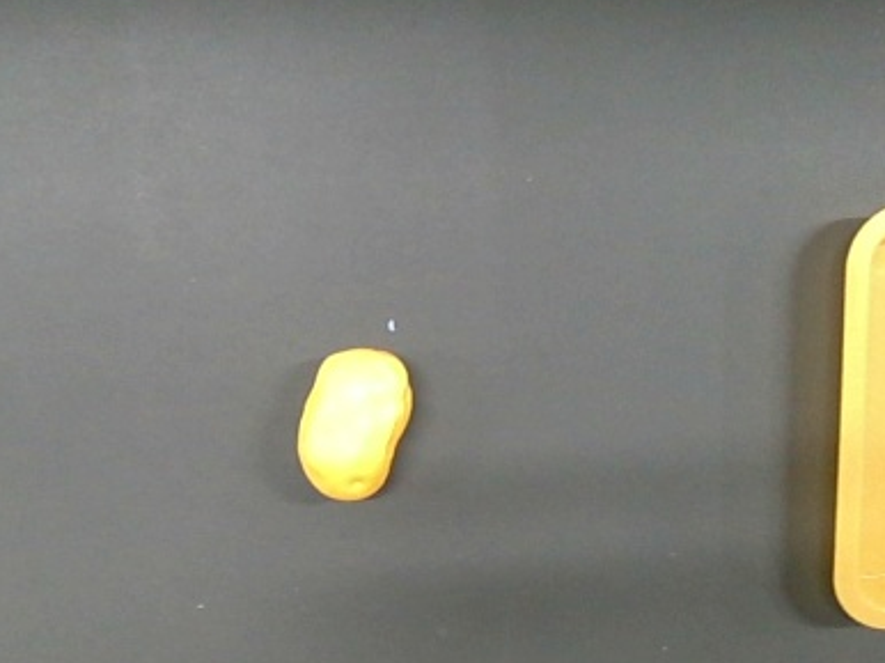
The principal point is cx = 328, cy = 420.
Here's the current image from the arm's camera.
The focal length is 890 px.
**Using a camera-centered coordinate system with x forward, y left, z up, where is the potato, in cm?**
51.0, -1.8, 0.9

